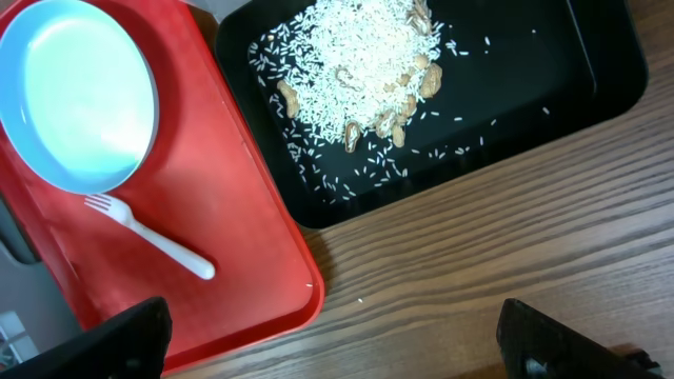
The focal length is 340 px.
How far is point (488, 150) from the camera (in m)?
0.281
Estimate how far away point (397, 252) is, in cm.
31.7
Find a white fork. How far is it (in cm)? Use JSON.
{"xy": [103, 203], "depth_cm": 36.5}
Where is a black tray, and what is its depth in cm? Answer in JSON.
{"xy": [567, 68], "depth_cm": 26.1}
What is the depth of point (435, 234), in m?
0.307
